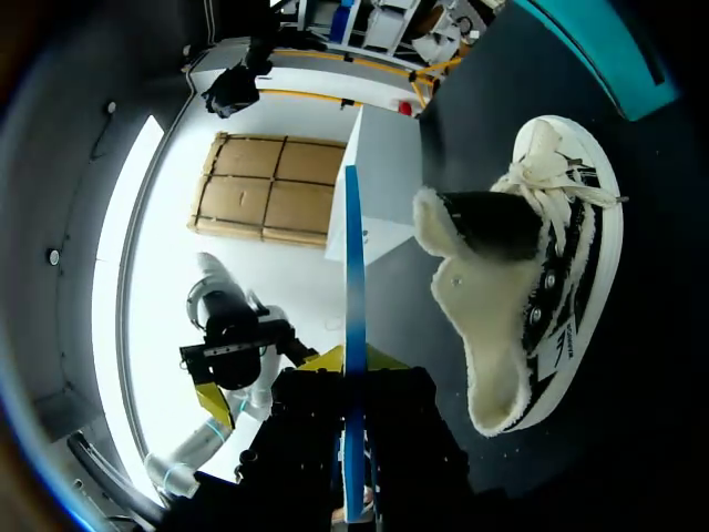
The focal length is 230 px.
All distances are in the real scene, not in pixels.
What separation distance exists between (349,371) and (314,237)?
1.428 metres

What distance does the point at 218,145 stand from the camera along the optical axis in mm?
1431

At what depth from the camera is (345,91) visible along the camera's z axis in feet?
5.823

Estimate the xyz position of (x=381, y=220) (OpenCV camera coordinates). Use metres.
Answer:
(0.044, -0.075, 0.399)

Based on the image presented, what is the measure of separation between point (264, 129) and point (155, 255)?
4.469ft

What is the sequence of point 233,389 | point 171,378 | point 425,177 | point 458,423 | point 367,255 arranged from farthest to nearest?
point 171,378 > point 367,255 > point 425,177 > point 233,389 > point 458,423

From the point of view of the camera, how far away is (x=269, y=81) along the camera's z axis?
1588 mm

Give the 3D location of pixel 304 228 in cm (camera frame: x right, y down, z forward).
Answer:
(-33.3, -22.1, 146.5)

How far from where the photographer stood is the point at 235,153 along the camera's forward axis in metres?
1.453

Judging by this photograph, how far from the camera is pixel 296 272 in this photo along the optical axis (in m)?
1.533

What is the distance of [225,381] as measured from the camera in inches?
9.06

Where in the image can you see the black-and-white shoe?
(533, 277)

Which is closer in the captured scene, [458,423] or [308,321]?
[458,423]

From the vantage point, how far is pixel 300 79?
5.266 feet

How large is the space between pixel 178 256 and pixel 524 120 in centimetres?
192.6

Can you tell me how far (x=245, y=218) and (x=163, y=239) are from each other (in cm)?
78.0

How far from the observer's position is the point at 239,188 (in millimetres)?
1423

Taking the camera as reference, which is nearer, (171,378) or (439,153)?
(439,153)
